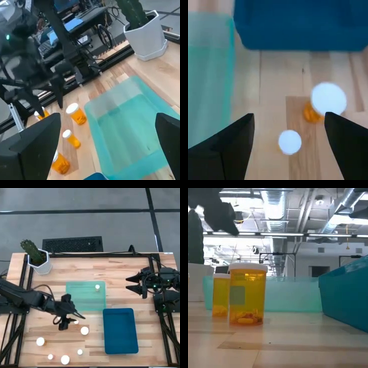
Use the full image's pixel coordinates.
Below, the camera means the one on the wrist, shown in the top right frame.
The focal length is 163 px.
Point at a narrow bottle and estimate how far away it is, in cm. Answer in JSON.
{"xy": [289, 141], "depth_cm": 18.1}
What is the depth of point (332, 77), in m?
0.290
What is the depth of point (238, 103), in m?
0.257
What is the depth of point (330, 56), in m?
0.307
